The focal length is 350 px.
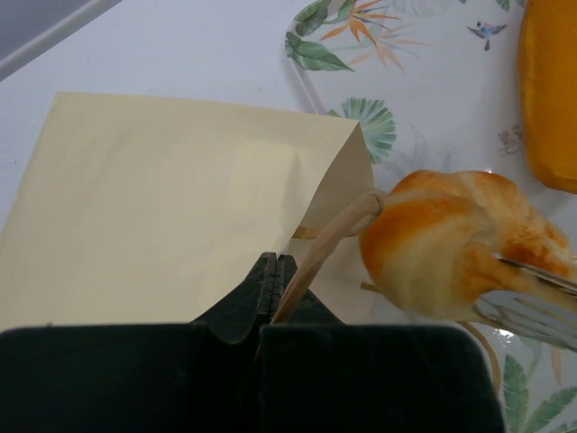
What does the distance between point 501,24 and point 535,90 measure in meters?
0.100

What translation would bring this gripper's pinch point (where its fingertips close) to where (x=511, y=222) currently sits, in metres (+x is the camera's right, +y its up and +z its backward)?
(0.119, 0.016, -0.031)

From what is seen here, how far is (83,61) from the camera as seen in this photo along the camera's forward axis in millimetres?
424

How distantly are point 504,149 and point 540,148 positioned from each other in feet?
0.172

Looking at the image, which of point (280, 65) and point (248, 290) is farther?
point (280, 65)

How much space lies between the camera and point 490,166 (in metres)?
0.304

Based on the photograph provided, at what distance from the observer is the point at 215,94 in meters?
0.378

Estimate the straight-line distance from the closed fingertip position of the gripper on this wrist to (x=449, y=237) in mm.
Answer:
83

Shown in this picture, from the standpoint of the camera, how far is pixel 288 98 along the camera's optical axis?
359 millimetres

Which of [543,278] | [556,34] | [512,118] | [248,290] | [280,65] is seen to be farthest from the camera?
[280,65]

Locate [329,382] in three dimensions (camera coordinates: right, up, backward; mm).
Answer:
(3, -14, -31)

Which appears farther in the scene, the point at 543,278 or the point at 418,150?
the point at 418,150

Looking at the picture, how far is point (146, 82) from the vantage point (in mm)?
399

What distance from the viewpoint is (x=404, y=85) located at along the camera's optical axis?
0.333 m

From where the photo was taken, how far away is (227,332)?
71 millimetres

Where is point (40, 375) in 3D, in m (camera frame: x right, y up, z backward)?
(-0.023, -0.014, -0.031)

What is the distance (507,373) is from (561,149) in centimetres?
17.6

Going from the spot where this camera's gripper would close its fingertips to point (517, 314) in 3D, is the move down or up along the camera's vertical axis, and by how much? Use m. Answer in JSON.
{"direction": "down", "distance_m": 0.026}

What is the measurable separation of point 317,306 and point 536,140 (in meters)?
0.254

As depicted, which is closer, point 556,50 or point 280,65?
point 556,50

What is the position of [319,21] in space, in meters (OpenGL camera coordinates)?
(0.030, 0.208, -0.363)

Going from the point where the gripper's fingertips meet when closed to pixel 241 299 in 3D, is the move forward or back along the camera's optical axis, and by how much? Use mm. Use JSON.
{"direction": "back", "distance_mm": 55}

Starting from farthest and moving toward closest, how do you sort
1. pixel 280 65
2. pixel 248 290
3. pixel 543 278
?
pixel 280 65
pixel 543 278
pixel 248 290

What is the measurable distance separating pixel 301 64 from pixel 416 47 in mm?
113

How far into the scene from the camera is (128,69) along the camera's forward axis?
40.8 centimetres

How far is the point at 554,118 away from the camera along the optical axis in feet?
0.827

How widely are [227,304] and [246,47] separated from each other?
0.358 meters
